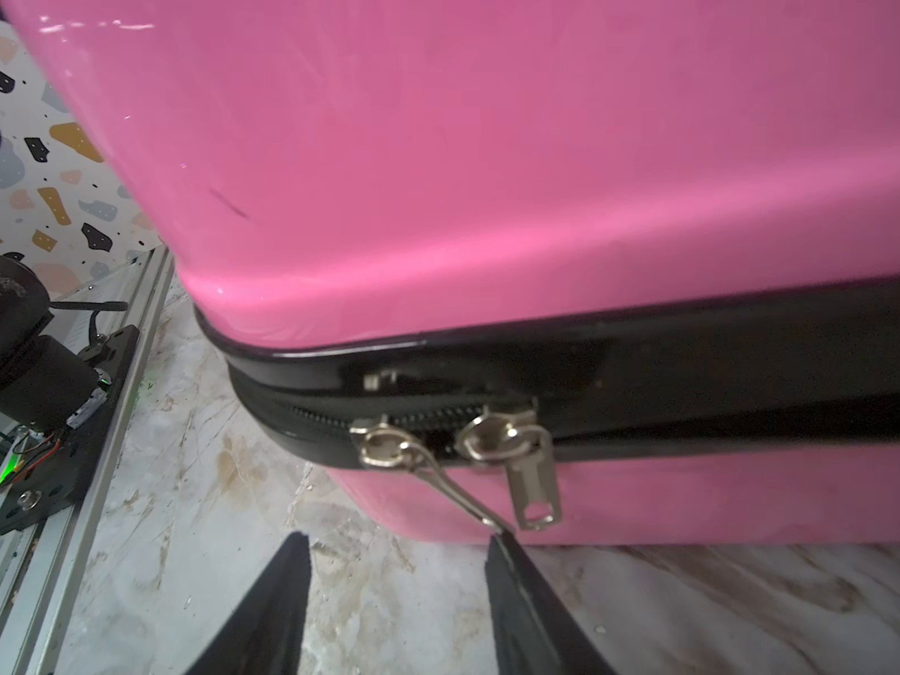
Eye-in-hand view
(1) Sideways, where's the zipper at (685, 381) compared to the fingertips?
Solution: 48 millimeters to the right
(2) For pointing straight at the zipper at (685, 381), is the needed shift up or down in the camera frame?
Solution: up
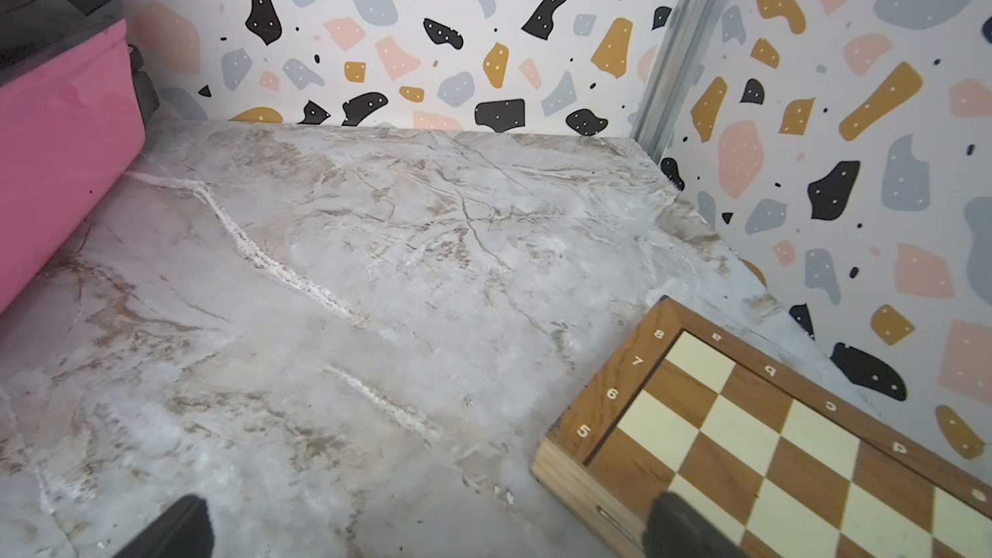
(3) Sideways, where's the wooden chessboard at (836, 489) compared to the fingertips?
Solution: 158 millimeters to the right
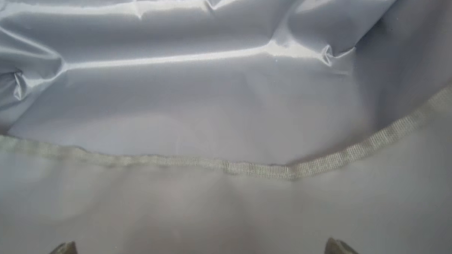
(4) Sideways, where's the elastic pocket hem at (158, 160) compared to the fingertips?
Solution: 38 millimeters to the left
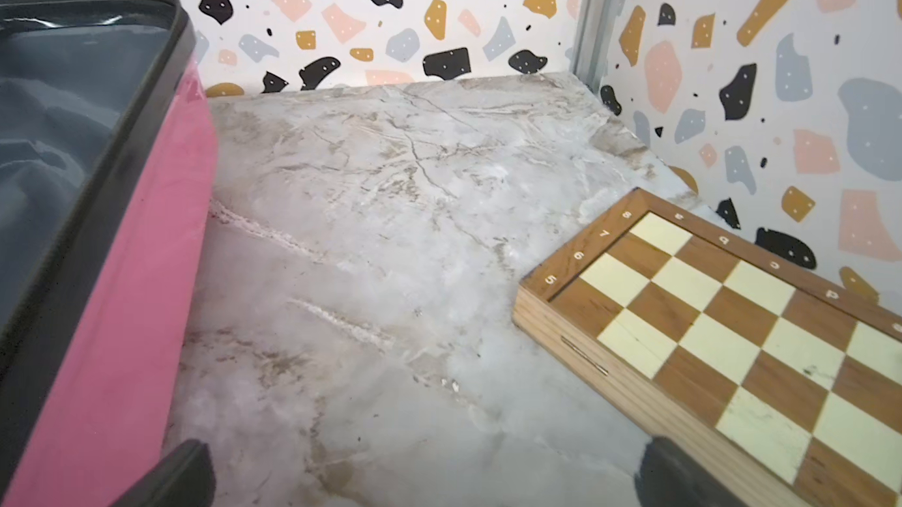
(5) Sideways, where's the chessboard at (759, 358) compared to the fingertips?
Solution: 143 millimeters to the right
